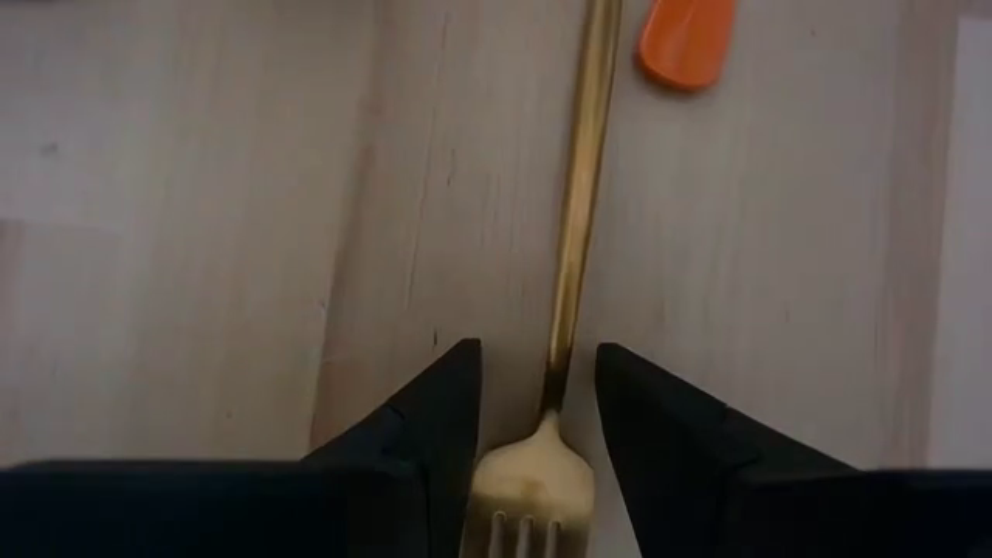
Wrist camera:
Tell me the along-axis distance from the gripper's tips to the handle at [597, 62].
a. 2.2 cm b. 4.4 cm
a. 2.2 cm
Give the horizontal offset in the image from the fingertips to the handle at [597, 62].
Right: 1.1 cm.
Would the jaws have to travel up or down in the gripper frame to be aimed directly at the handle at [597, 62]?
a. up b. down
a. up
